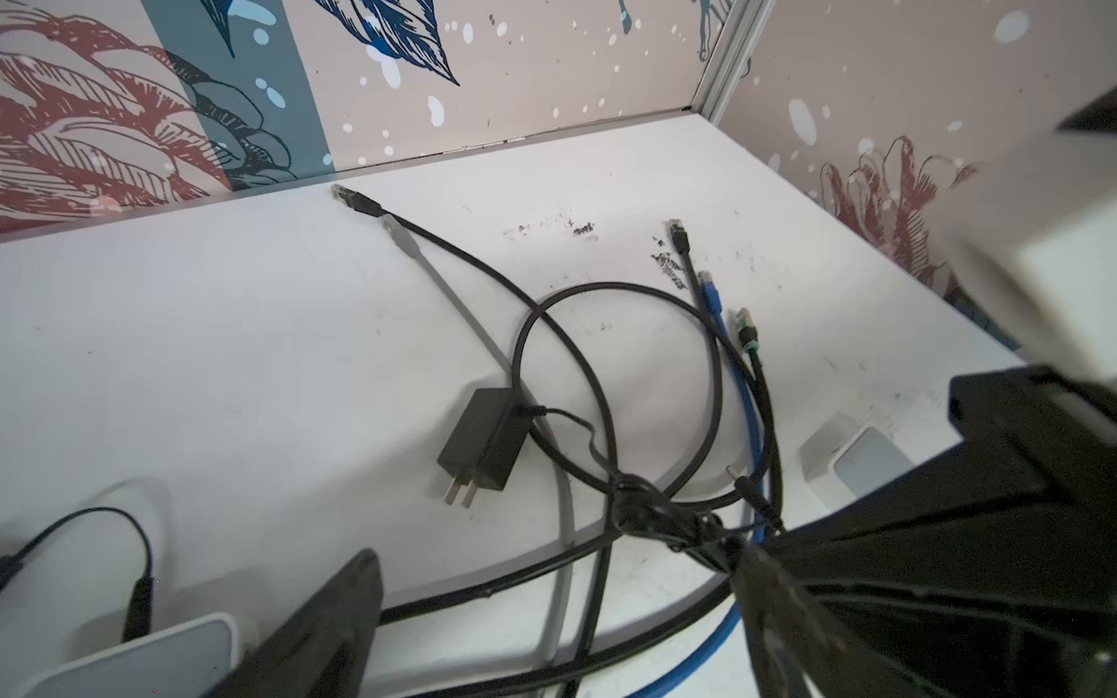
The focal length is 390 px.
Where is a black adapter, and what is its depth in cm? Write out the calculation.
Pixel: (479, 454)
Opposite edges: (452, 432), (514, 463)
Apparent size = √((514 - 452)² + (463 - 432)²) = 69 px
Physical size ≈ 4.0 cm
Depth = focal length × physical size / apparent size = 390 × 4.0 / 69 = 22.6 cm
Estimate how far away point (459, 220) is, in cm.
36.5
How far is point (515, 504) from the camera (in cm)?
23.3
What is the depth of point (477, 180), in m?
0.40
